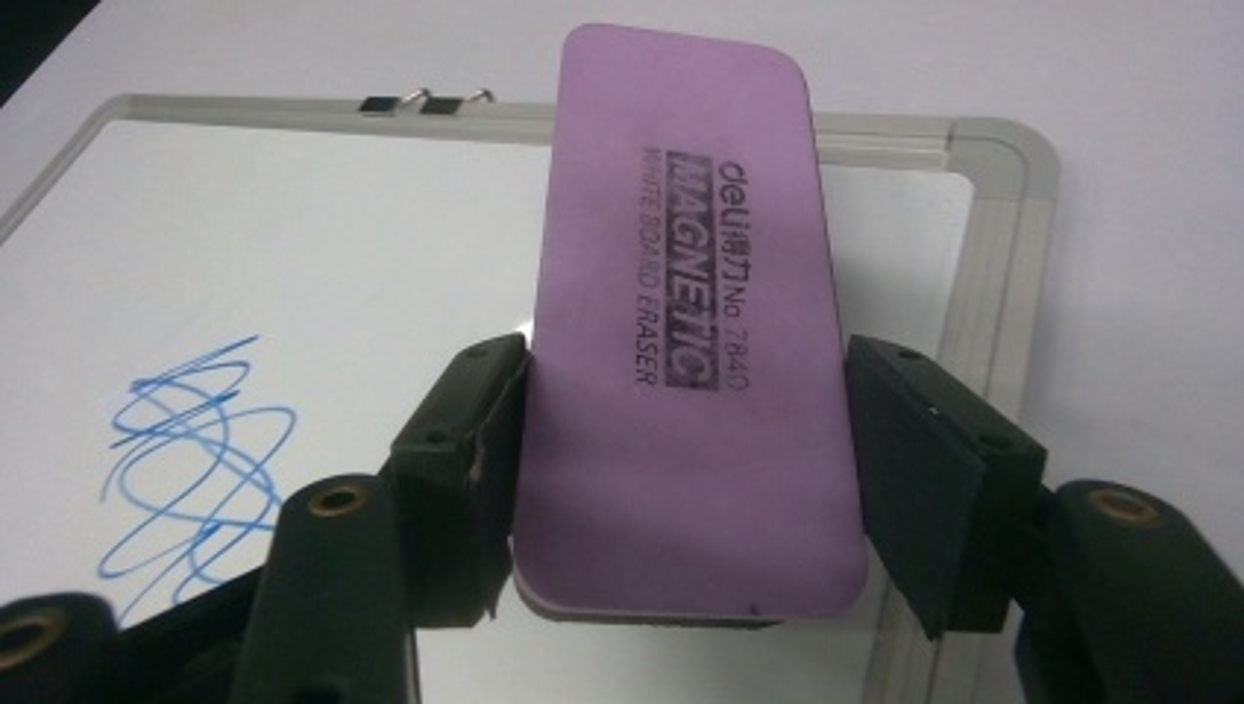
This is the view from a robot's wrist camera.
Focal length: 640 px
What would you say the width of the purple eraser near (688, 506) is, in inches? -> Something like 1.9 inches.
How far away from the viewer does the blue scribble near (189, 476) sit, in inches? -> About 7.9 inches.
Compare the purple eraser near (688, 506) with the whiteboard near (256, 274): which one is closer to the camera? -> The nearer one is the purple eraser.
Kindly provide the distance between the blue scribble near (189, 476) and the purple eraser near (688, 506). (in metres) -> Just about 0.185 metres.
